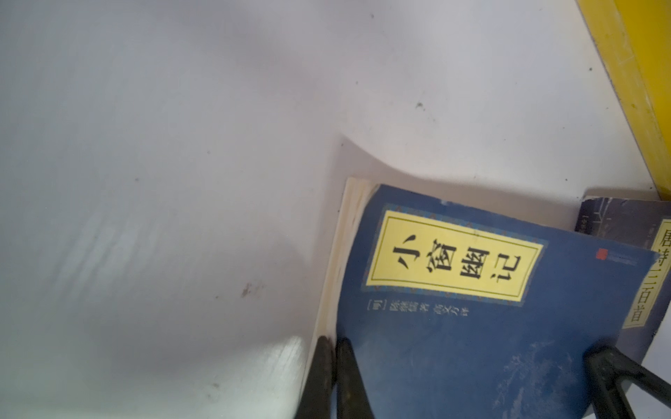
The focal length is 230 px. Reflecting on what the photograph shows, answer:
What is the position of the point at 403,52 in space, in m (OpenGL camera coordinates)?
(0.028, 0.060, -0.094)

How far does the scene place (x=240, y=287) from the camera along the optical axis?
0.291 ft

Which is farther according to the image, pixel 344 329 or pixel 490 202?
pixel 490 202

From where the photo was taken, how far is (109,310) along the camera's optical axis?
0.07 metres

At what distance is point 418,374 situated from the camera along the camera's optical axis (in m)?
0.11

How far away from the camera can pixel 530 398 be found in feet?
0.46

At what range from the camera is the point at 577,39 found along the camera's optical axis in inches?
5.13

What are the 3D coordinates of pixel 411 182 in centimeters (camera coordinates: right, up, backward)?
(3.5, 1.4, -10.6)

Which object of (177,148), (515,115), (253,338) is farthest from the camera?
(515,115)

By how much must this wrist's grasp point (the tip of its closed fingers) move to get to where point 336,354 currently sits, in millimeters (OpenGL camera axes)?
(1, -2, 1)

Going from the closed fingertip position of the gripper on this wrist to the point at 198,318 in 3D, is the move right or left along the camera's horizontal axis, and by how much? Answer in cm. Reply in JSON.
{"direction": "left", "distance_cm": 4.9}

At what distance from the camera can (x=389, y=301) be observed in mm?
101

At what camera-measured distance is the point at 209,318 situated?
87 millimetres

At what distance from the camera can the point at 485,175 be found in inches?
4.82

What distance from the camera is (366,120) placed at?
9.3cm

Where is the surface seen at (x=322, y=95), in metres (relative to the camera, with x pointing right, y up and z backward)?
(-0.004, 0.040, -0.085)

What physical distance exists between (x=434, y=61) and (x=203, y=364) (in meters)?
0.15

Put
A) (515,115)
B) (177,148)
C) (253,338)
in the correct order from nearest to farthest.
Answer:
(177,148)
(253,338)
(515,115)

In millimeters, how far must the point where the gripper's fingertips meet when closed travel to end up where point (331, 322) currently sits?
9

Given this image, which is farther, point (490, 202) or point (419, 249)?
point (490, 202)

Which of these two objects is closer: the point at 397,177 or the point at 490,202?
the point at 397,177

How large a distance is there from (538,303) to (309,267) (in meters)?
0.13

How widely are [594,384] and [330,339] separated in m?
0.18

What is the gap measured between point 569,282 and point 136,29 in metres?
0.22

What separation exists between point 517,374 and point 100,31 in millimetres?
223

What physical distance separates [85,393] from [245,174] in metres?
0.09

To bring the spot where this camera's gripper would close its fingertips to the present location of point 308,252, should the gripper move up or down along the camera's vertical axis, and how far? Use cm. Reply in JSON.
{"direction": "up", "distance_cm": 3.6}
